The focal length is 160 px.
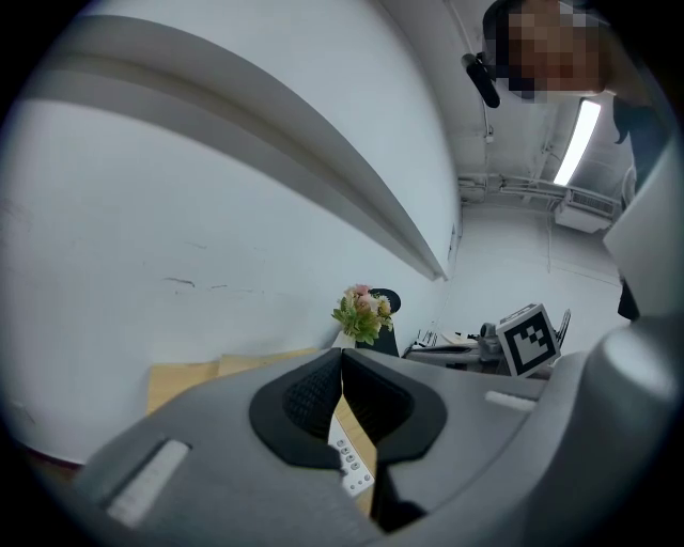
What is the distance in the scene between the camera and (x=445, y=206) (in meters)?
1.532

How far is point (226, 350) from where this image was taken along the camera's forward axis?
421 millimetres

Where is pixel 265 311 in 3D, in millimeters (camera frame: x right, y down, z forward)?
(-263, 138, 510)

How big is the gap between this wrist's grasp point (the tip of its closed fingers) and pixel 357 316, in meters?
0.317

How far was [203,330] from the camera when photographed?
1.206ft

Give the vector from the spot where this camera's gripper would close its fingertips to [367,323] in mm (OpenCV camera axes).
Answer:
(58, 88, 311)

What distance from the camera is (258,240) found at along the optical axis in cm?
45.0

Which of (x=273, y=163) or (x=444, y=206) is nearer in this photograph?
(x=273, y=163)

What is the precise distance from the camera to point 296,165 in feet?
1.557

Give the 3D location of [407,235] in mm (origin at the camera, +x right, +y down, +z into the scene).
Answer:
(478, -261, 1126)

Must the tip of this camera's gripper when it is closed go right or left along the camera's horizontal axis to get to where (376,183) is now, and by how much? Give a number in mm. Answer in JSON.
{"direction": "right", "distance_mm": 128}

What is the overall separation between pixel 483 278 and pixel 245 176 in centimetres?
374.8

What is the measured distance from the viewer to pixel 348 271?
788 mm

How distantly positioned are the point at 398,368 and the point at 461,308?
3.579 meters

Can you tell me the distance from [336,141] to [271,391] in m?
0.569

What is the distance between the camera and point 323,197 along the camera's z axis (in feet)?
1.919

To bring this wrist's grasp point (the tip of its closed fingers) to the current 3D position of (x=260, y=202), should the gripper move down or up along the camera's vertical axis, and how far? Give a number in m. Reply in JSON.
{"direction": "up", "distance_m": 0.257}

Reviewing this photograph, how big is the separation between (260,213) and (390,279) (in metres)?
0.969

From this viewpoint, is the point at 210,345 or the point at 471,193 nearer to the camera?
the point at 210,345

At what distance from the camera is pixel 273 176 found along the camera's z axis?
17.01 inches

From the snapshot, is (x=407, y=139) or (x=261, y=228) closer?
(x=261, y=228)

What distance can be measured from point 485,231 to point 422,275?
232.8 cm

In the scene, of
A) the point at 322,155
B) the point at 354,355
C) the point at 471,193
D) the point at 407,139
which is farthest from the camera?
the point at 471,193

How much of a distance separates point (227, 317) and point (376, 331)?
1.466 ft

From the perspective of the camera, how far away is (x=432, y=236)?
124.8 centimetres

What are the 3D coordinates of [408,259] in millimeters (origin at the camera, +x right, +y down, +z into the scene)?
(580, -105, 1357)

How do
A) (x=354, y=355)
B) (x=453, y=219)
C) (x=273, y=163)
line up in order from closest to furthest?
(x=354, y=355) → (x=273, y=163) → (x=453, y=219)
